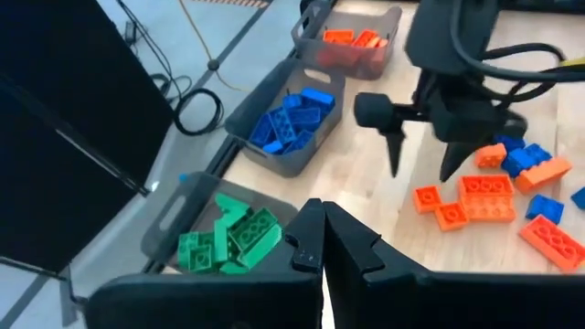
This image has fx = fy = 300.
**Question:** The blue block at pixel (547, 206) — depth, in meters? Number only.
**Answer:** 0.394

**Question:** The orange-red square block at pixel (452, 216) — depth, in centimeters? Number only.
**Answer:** 41.5

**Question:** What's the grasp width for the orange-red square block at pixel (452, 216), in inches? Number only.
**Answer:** 1.6

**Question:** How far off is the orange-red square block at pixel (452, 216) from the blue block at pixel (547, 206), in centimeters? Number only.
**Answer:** 12.1

